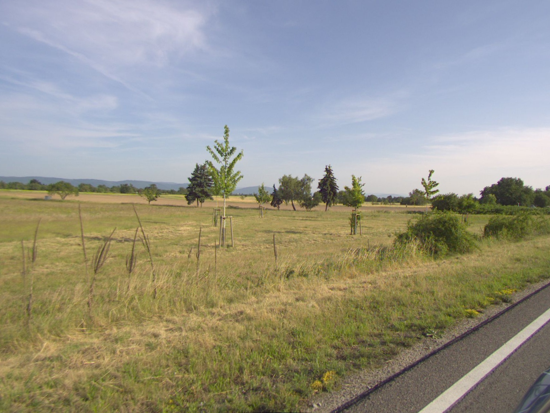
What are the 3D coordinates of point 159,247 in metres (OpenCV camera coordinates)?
(-5.00, 1.71, 14.93)

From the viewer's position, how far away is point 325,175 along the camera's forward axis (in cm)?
7140

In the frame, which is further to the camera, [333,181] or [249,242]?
[333,181]

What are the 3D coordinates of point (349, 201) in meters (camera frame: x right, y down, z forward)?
(5.18, -0.35, 23.67)

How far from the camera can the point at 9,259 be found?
1178 centimetres

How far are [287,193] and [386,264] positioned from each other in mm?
60449

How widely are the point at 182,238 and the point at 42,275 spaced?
972cm

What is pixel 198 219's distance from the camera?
33.3m

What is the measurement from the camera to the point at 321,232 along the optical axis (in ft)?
81.4

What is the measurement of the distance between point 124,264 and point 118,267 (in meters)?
0.40

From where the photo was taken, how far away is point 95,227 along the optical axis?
887 inches

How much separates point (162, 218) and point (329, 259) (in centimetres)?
2270

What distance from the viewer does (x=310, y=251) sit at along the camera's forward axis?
50.9 ft

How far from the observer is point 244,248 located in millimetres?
16083

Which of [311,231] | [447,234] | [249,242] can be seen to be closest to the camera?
[447,234]

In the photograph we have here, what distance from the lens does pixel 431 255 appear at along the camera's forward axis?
1344 cm

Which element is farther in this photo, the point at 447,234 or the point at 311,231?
the point at 311,231

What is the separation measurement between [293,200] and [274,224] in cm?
4236

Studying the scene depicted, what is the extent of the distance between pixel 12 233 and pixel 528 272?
72.8 ft

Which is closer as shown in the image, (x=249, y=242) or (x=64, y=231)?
(x=249, y=242)

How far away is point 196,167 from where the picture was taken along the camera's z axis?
77.6 m

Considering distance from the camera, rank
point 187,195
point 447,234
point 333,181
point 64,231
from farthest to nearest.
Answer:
1. point 187,195
2. point 333,181
3. point 64,231
4. point 447,234

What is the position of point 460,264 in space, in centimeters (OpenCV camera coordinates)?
(481, 145, 878)
